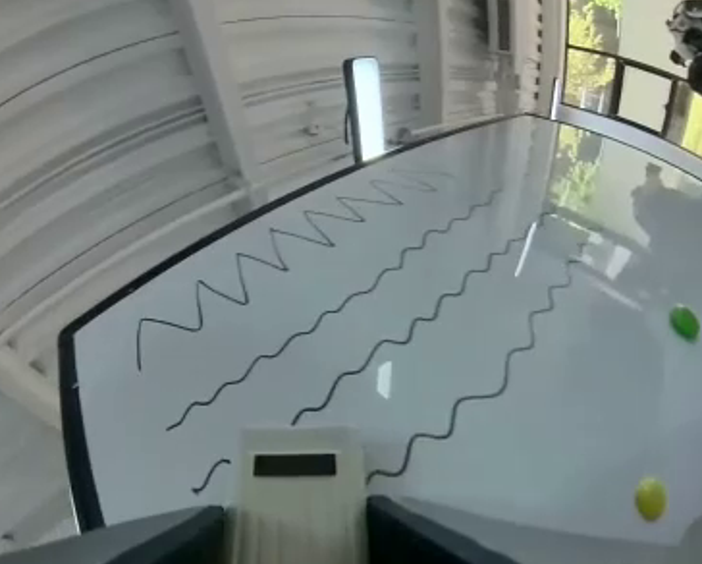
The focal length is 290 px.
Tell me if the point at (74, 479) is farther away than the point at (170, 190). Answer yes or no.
no
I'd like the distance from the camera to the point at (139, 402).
14.4 cm
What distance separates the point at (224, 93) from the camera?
107.9 cm
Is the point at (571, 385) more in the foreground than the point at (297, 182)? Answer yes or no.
yes
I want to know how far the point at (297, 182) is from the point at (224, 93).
63.7 cm
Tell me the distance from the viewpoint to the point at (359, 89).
122.8 cm
